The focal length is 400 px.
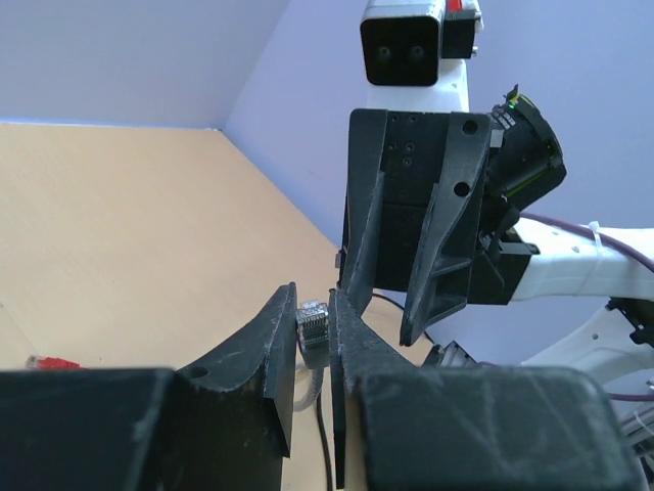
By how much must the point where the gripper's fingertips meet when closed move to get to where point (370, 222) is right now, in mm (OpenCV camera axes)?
(25, -30, 43)

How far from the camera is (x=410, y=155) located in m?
0.216

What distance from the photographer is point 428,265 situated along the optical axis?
17.0cm

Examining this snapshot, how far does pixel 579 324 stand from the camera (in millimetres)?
738

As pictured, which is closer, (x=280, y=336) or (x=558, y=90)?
(x=280, y=336)

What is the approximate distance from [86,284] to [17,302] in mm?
70

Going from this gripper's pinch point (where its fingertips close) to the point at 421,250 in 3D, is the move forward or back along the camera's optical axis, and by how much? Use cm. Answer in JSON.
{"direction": "forward", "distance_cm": 2.5}

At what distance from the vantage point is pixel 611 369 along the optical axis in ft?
1.390

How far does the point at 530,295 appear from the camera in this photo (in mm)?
340

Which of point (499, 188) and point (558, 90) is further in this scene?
point (558, 90)

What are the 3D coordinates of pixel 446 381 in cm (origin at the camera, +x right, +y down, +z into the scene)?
(1.0, 1.1, 3.3)

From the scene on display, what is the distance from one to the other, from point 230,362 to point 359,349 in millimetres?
27

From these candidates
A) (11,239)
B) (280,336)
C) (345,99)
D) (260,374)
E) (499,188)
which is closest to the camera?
(260,374)

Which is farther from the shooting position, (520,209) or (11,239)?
(11,239)

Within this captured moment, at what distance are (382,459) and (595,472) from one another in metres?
0.015

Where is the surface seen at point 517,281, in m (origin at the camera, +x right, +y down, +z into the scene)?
(0.153, 0.025, 0.325)

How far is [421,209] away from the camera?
22.0 cm

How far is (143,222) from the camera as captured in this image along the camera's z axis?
1.956 feet

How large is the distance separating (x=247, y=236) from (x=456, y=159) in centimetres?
57.2

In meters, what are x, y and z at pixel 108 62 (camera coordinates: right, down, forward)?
(-0.361, -0.307, 0.646)

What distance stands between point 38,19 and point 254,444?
0.692m

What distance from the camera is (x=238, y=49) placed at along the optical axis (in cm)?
83.1

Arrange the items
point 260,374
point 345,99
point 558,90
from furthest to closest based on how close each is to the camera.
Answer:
point 345,99 > point 558,90 > point 260,374

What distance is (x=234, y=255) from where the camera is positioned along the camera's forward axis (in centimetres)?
66.5

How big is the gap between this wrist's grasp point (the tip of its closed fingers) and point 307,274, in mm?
601

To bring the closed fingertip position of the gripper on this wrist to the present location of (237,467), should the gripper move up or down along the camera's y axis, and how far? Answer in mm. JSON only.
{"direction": "down", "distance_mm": 18}

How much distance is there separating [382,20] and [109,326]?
1.384ft
